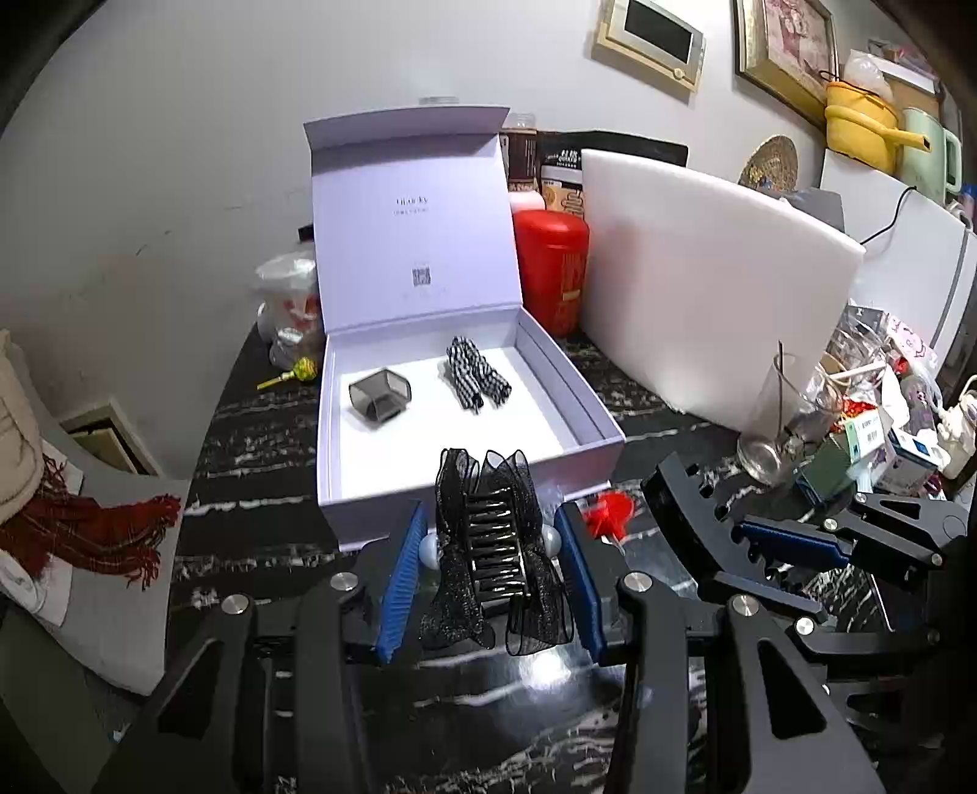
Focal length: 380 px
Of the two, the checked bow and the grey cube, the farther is the checked bow.
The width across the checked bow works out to 5 cm.
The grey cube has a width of 6 cm.
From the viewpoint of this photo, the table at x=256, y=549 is 24 cm away.
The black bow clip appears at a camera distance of 10 cm.
